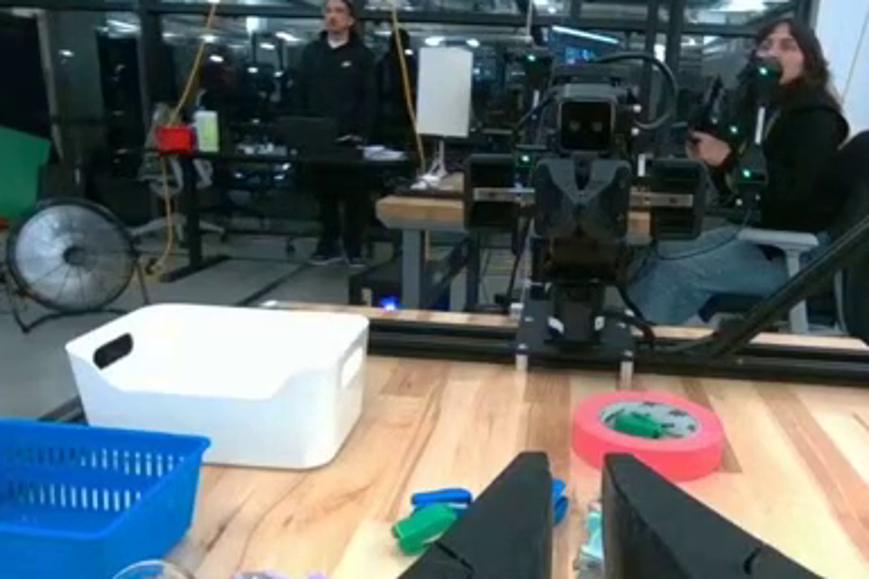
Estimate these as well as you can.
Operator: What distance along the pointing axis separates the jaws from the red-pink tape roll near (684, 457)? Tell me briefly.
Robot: I'd say 37.8cm.
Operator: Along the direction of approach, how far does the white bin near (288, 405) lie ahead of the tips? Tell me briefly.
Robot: Around 36.4cm forward.
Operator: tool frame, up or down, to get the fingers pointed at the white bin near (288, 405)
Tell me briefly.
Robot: Move down.
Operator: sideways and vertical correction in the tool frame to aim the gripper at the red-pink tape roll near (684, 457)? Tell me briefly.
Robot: It's 11.4cm to the right and 19.6cm down.
